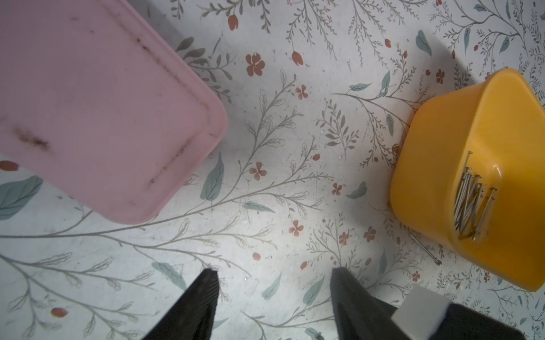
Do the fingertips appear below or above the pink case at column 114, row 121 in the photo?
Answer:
below
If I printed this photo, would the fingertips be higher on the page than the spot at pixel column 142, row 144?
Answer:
no
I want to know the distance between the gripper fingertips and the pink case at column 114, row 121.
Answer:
0.110 metres
